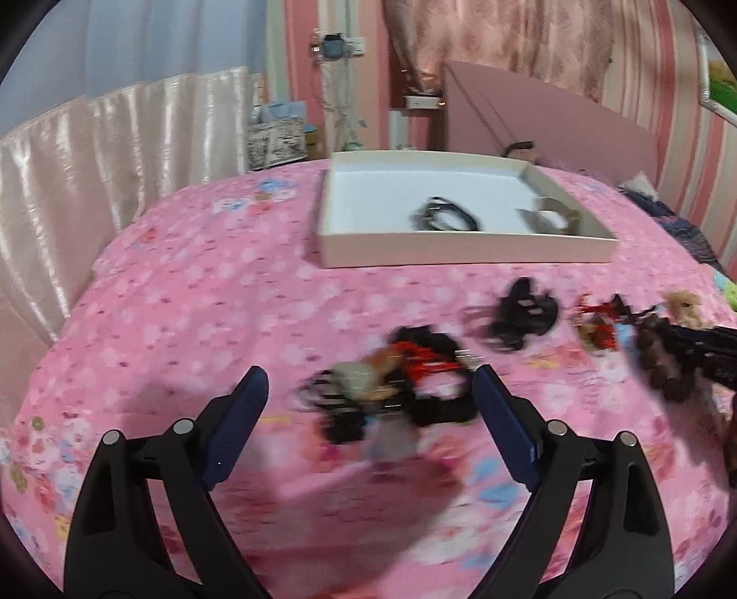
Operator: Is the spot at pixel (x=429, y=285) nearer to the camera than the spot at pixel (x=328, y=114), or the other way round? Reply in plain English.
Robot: That would be the spot at pixel (x=429, y=285).
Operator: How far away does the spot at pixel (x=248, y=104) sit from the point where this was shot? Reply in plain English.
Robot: It's roughly 0.581 m from the lens.
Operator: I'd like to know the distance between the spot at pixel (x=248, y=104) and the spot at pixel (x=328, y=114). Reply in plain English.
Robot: That's roughly 0.590 m.
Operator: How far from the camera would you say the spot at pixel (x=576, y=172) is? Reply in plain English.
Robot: It's 0.916 m away.
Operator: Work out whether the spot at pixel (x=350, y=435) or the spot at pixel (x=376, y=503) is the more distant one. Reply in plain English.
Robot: Looks like the spot at pixel (x=350, y=435).
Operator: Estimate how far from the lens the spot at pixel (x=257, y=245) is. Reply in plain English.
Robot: Approximately 0.261 m.
